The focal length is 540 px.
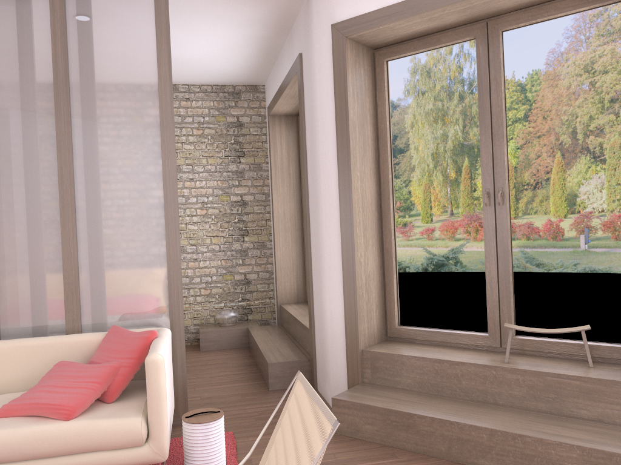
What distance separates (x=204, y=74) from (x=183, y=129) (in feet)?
2.47

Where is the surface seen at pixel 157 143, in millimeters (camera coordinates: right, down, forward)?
(-1098, -639, 3871)

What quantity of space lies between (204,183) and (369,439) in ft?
13.7

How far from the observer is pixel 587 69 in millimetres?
3296

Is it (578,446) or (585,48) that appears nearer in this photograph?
(578,446)

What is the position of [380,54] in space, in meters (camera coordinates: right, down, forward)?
(0.54, -1.37, 4.14)

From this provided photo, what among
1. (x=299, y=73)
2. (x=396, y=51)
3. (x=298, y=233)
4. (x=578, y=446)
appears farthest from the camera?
(x=298, y=233)

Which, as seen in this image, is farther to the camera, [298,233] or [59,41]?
[298,233]

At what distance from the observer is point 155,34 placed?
387cm

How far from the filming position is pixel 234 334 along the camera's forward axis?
6360mm

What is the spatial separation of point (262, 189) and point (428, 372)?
385 cm

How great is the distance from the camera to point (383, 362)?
3825 millimetres

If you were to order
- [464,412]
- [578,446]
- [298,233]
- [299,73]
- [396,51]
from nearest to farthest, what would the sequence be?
[578,446] < [464,412] < [396,51] < [299,73] < [298,233]

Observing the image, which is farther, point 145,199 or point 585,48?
point 145,199

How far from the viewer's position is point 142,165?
3851mm

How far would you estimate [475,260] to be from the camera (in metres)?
3.77

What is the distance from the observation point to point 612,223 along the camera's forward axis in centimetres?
324

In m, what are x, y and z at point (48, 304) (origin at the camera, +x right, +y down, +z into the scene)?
(-1.83, 0.51, 3.76)

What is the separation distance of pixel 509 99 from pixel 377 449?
7.95 ft

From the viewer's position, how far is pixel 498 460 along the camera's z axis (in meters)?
2.94

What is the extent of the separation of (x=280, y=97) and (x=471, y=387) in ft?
11.5

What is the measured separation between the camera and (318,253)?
432 centimetres

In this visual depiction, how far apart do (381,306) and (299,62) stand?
2164 millimetres
